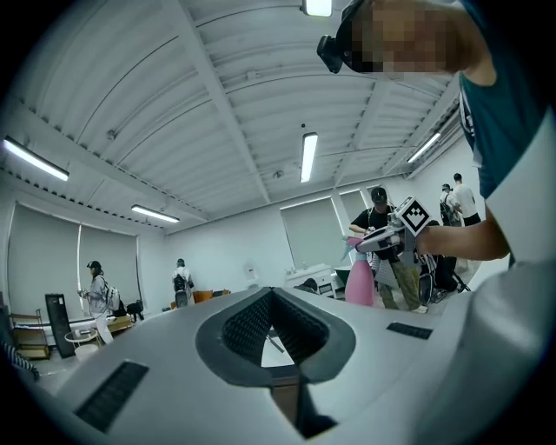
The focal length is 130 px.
the bottle z-depth (meters):
0.30
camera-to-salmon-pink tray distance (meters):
Not found.
the spot at pixel 304,245 range from camera (meters):
3.64
camera depth of the spot at pixel 317,271 (meters):
2.91
